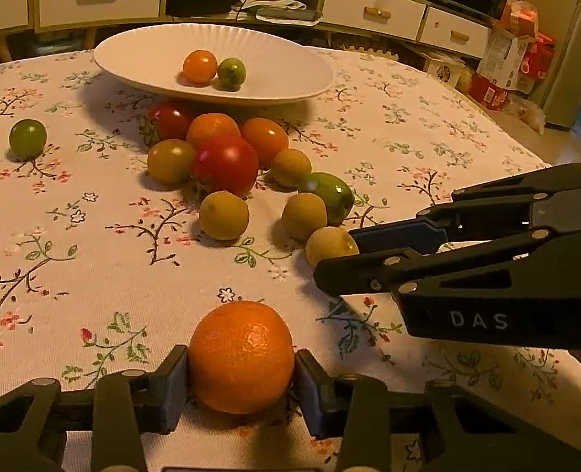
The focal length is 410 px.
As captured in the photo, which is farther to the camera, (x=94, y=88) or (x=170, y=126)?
(x=94, y=88)

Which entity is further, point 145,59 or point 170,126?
point 145,59

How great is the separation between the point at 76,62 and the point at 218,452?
0.41 meters

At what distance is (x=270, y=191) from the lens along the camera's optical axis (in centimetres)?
25.8

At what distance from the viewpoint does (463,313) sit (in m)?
0.12

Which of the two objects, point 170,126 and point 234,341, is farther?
point 170,126

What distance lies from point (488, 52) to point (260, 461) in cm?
206.9

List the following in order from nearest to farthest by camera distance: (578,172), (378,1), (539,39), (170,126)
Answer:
(578,172) → (170,126) → (378,1) → (539,39)

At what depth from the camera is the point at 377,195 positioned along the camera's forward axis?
0.28m

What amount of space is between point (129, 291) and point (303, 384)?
0.323 feet

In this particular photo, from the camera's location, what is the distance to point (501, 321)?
0.11m

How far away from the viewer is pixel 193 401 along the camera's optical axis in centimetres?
14.7

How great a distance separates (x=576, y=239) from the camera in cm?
10.4

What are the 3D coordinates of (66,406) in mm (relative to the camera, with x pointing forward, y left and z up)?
(81, 52, -40)

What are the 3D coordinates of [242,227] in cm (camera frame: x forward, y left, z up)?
(21.5, 2.5, 0.5)

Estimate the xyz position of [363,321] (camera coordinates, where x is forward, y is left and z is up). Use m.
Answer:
(0.195, -0.036, -0.041)

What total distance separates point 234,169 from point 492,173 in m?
0.25

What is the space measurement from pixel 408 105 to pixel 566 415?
1.158ft

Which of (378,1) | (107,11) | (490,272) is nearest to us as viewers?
(490,272)

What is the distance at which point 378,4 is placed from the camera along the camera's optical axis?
1.32 metres

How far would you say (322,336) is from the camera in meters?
0.18

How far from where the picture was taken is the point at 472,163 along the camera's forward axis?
353 millimetres

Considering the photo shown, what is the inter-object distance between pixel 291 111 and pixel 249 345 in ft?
0.89
